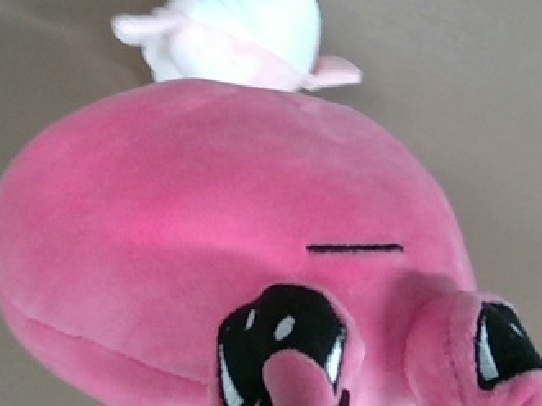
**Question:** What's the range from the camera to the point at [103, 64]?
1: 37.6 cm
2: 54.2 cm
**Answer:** 2: 54.2 cm

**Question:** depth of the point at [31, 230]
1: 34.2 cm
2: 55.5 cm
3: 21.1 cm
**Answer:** 3: 21.1 cm

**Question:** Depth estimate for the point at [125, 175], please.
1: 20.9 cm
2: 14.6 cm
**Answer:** 1: 20.9 cm

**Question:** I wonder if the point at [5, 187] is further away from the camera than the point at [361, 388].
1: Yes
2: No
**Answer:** 1: Yes

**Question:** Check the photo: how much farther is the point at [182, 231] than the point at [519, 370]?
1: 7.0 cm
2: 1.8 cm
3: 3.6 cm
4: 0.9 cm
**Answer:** 3: 3.6 cm

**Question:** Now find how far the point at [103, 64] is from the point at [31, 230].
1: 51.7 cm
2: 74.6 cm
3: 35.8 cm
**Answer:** 3: 35.8 cm

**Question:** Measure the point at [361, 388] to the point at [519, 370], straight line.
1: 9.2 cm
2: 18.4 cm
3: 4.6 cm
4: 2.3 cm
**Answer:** 3: 4.6 cm

